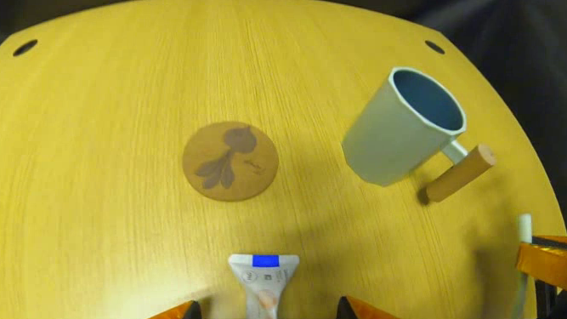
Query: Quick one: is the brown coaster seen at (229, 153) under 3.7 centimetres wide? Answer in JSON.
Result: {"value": false}
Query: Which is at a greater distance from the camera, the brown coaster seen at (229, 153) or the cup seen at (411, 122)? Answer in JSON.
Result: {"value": "brown coaster"}
